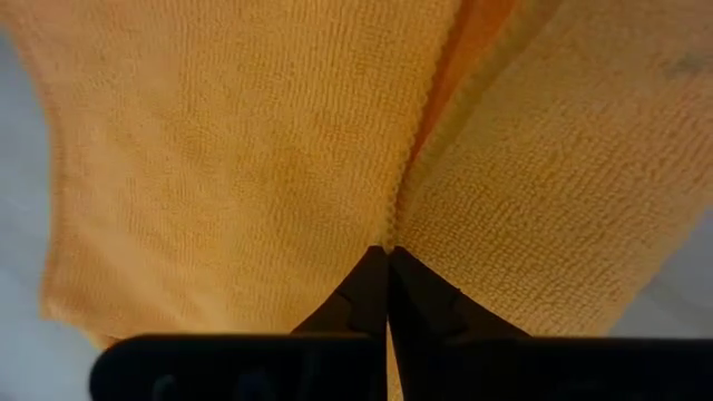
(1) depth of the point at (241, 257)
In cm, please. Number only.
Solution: 14.5
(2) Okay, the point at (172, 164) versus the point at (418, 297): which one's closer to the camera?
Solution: point at (418, 297)
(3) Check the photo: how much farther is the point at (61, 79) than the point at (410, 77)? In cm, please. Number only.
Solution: 3.6
